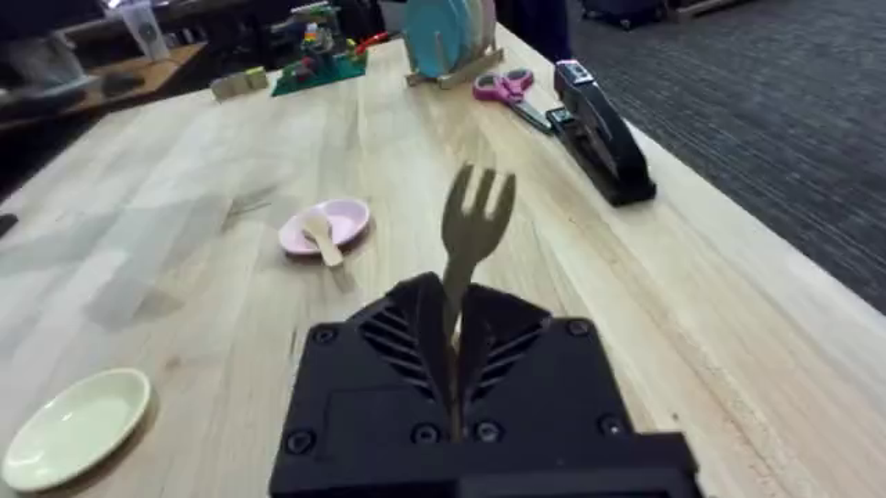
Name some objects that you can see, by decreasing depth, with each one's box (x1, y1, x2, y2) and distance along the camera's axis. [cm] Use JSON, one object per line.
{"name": "clear plastic cup", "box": [115, 0, 170, 61], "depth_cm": 166.5}
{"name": "small wooden block", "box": [245, 66, 269, 90], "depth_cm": 89.8}
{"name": "small wooden block", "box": [227, 72, 251, 95], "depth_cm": 89.3}
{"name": "small wooden block", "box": [210, 77, 235, 102], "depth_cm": 89.3}
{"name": "wooden dish rack", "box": [403, 30, 504, 90], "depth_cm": 70.6}
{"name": "pink plate", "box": [482, 0, 497, 51], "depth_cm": 69.3}
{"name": "teal plate", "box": [406, 0, 465, 77], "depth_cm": 68.2}
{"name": "pink scissors", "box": [473, 69, 552, 134], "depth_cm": 60.1}
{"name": "pink plate", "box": [278, 199, 370, 256], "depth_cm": 44.4}
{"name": "wooden spoon", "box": [302, 213, 343, 267], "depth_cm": 42.3}
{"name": "black stapler", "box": [547, 59, 656, 206], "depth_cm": 41.9}

